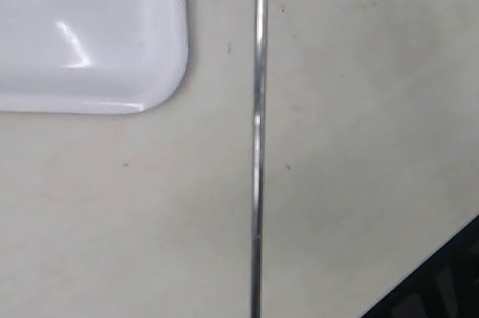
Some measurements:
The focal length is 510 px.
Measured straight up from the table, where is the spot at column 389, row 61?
0.0 in.
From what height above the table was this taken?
8.8 in.
